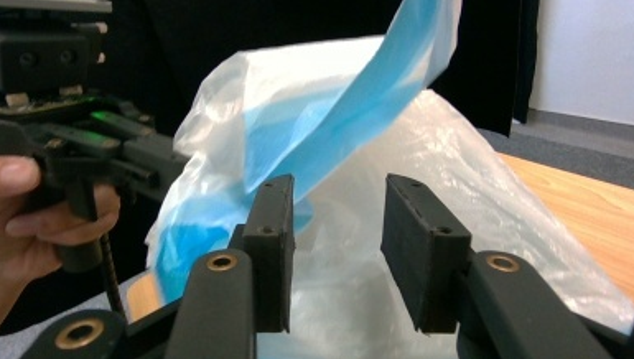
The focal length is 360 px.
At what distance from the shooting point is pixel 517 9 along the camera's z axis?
1.193m

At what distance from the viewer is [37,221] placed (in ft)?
0.627

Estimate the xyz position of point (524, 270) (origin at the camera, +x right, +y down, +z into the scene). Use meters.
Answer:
(0.039, 0.017, 0.067)

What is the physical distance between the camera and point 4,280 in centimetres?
21.7

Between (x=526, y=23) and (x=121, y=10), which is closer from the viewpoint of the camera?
(x=121, y=10)

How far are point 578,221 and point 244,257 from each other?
0.492 meters

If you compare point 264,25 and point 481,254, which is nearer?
point 481,254

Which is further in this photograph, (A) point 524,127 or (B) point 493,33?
(A) point 524,127

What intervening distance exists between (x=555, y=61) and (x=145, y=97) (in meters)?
1.720

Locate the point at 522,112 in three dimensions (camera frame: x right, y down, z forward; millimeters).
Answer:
(1041, -337, 1831)

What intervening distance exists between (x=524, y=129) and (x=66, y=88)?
79.95 inches

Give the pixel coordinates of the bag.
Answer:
[348, 152]

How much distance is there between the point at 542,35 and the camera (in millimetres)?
1634

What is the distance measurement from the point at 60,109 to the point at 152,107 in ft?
3.320

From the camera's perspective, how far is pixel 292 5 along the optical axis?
1192 millimetres

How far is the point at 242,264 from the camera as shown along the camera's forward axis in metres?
0.065

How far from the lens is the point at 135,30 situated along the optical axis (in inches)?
39.76

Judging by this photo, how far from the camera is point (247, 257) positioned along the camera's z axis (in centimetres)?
6.7
